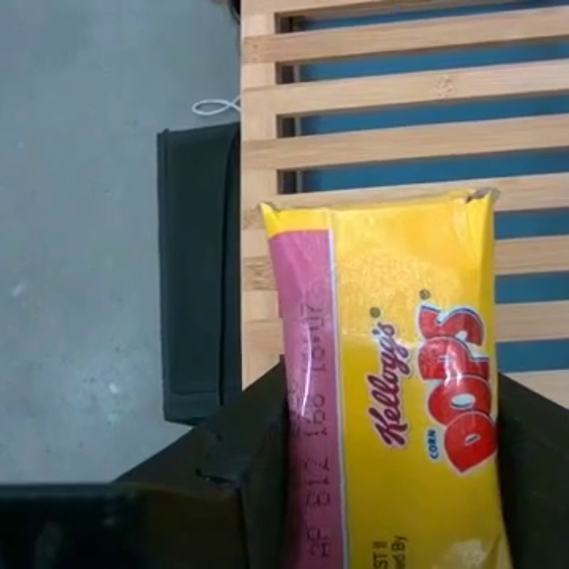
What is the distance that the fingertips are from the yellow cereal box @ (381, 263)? 0.035 m.
